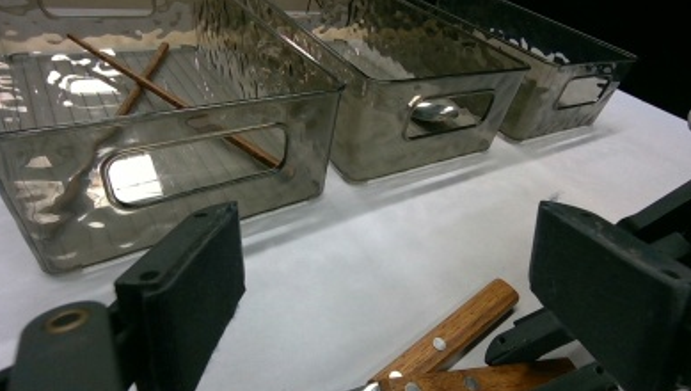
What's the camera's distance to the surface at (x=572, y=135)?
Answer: 0.389 m
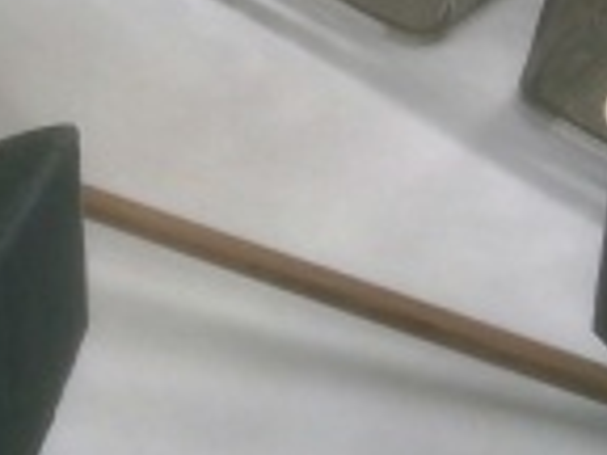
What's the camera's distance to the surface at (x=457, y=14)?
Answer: 0.265 m
